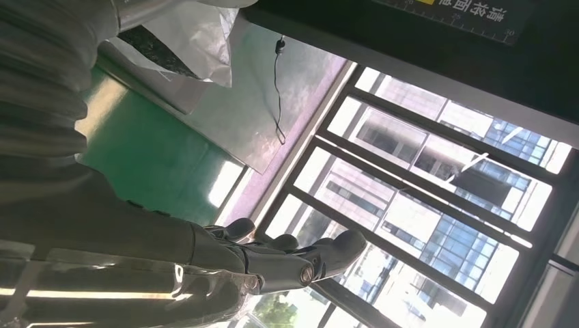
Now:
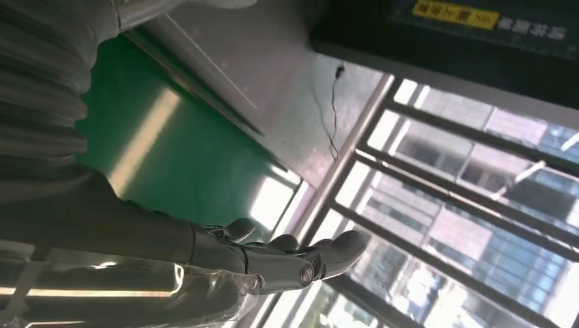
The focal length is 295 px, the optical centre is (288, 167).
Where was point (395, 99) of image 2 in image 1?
[357, 86]
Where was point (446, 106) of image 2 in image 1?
[406, 96]
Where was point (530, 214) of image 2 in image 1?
[472, 202]
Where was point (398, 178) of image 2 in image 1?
[356, 164]
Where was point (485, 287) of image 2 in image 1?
[430, 268]
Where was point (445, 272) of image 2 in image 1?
[396, 255]
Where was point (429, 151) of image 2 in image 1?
[388, 139]
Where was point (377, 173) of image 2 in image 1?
[337, 159]
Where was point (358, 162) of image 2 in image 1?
[318, 147]
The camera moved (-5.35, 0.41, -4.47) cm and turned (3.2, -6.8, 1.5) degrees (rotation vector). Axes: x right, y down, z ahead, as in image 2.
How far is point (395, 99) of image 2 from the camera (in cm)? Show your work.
In image 1: (357, 86)
Lens distortion: small
Corrected for the turn = (357, 86) rotated by (-3.2, 6.8, -1.5) degrees = (392, 99)
Parallax in x = 392 - 395 = -3 px, too small to triangulate
Depth ≈ 354.2 cm
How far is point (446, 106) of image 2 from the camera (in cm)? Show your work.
In image 1: (406, 96)
Lens distortion: small
Corrected for the turn = (406, 96) rotated by (-3.2, 6.8, -1.5) degrees = (445, 106)
Parallax in x = 445 - 446 = -1 px, too small to triangulate
Depth ≈ 331.2 cm
